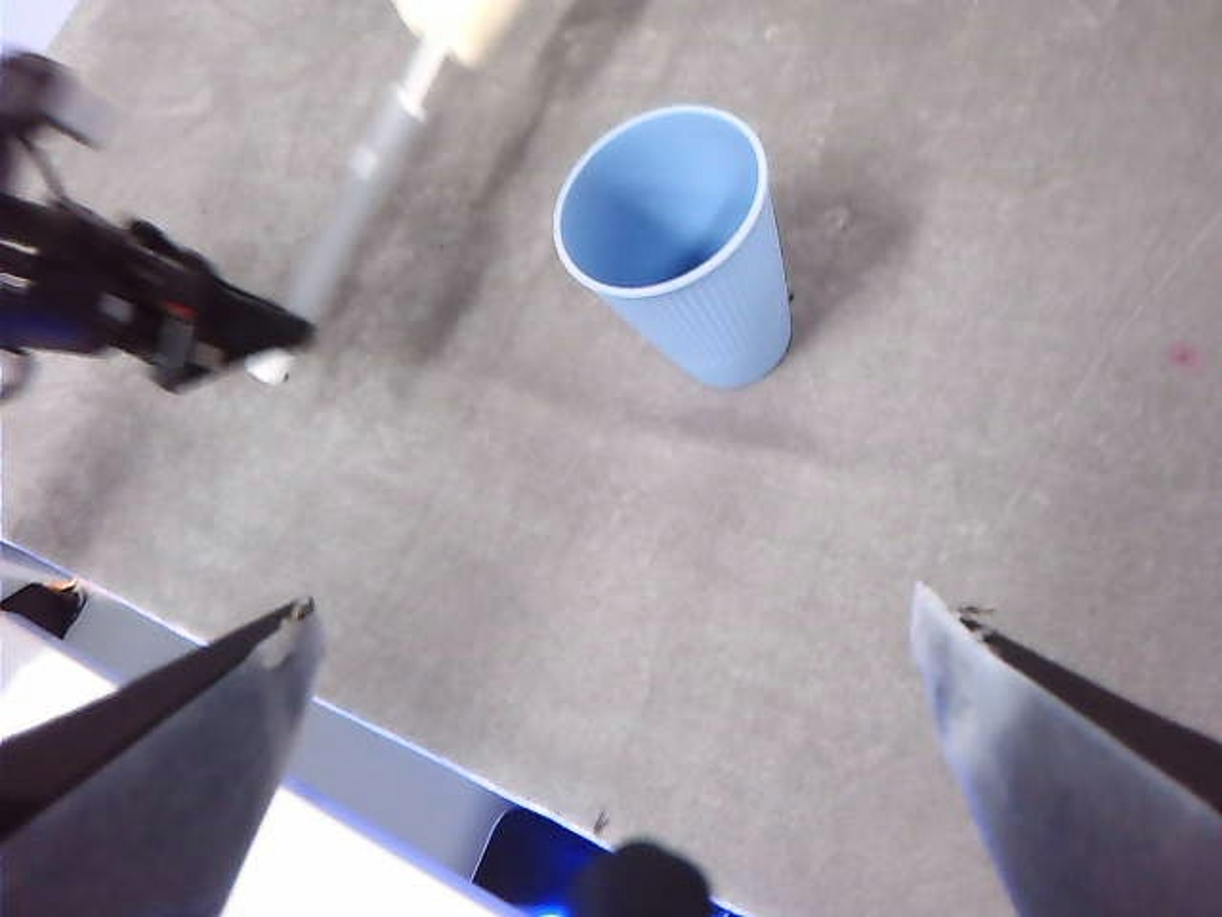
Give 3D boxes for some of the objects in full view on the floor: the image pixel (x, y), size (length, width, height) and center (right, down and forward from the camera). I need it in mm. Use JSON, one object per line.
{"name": "blue plastic cup", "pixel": [667, 218], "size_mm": [79, 78, 108], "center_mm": [36, -75, 359]}

